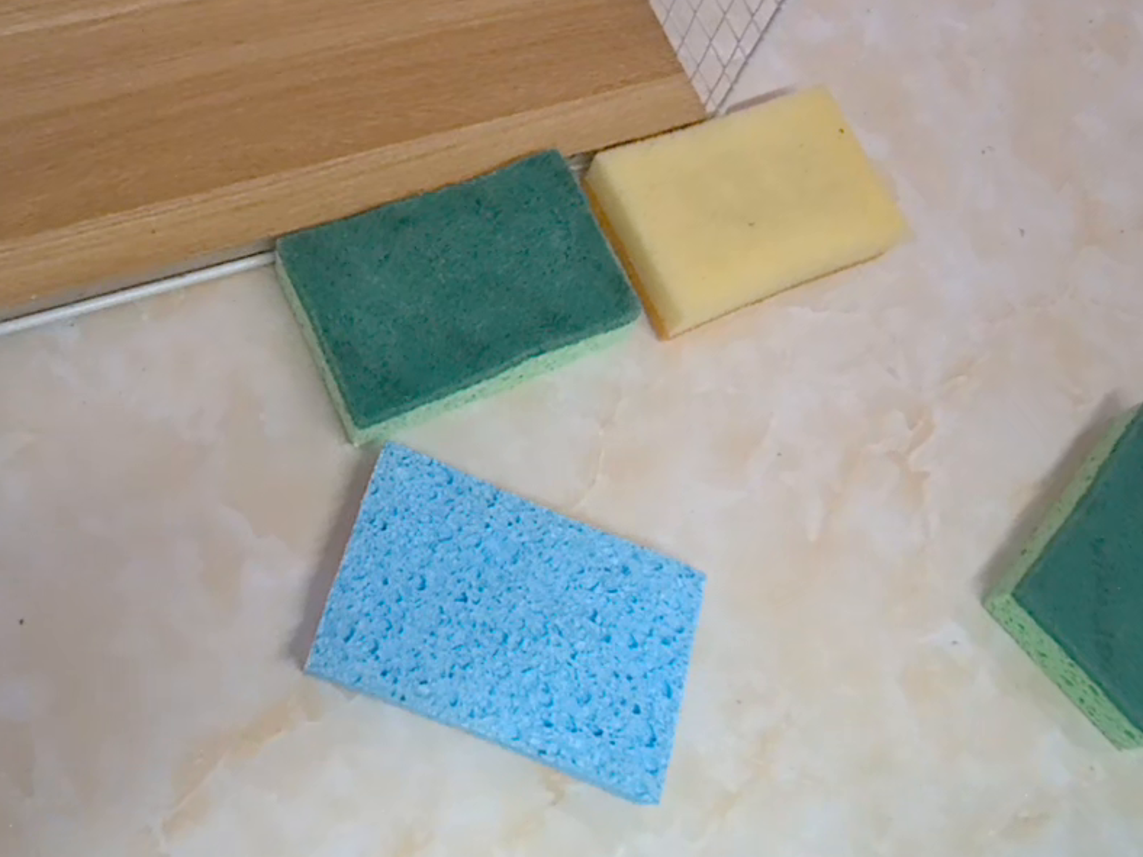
Compute the depth of the yellow sponge in camera coordinates.
A) 4.7 inches
B) 15.0 inches
C) 8.4 inches
D) 26.7 inches
B) 15.0 inches
How much jaw opening does the yellow sponge require?
A) 1.8 inches
B) 2.8 inches
C) 6.4 inches
D) 4.2 inches
B) 2.8 inches
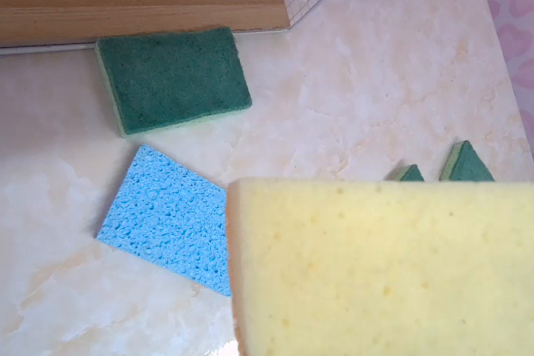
Compute the depth of the blue sponge seen at [166, 215] in camera coordinates.
A) 11.8 inches
B) 6.0 inches
C) 23.2 inches
D) 3.1 inches
A) 11.8 inches
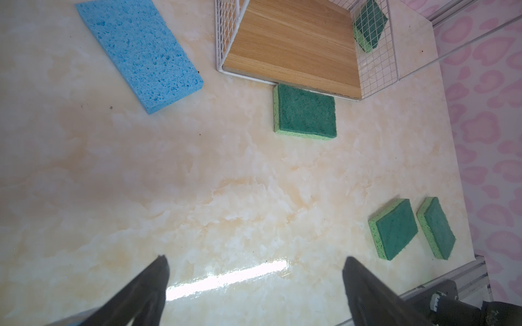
Compute the depth of the blue sponge seen at [126, 24] in camera coordinates.
A) 2.7 inches
B) 5.6 inches
C) 3.9 inches
D) 8.1 inches
D) 8.1 inches
